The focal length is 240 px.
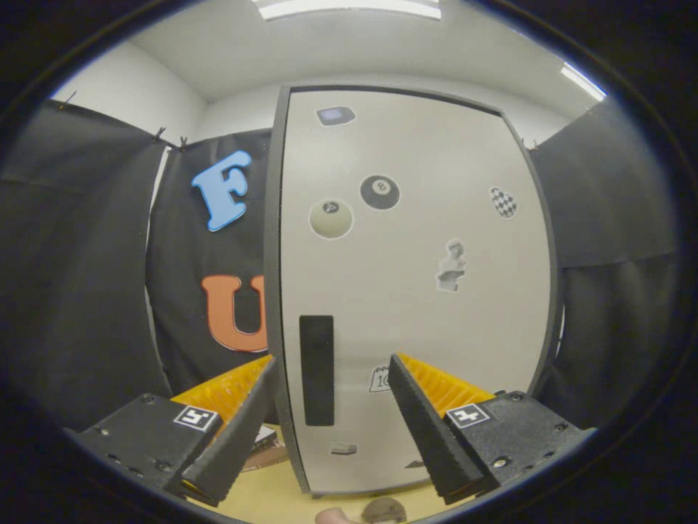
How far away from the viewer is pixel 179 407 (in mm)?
60

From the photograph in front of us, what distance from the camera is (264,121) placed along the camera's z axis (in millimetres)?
1365

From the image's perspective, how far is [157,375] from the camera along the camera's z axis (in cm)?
69.0

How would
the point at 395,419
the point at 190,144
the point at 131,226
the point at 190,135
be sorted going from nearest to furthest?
the point at 395,419
the point at 131,226
the point at 190,144
the point at 190,135

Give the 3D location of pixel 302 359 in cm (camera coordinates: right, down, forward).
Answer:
(-4.6, 11.5, 22.5)

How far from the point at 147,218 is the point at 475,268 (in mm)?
1231

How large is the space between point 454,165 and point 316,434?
1.361ft

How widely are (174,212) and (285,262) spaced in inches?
39.79

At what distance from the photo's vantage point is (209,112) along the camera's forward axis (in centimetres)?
145.0

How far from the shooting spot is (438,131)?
10.18 inches

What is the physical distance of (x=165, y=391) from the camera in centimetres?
69.4

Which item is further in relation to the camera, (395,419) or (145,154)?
(145,154)

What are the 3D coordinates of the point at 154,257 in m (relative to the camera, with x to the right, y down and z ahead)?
(-0.881, -0.037, 0.824)

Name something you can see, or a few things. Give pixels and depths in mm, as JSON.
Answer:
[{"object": "black billiard ball", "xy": [379, 192], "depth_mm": 246}, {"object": "dark vertical handle", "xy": [317, 370], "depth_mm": 224}, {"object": "shoe cabinet door", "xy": [414, 292], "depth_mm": 238}, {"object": "cream ball", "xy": [331, 218], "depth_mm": 242}]

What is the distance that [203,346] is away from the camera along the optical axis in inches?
30.95

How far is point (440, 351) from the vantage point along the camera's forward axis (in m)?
0.234

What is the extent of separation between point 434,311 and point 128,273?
1.100m

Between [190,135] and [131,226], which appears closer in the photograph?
[131,226]
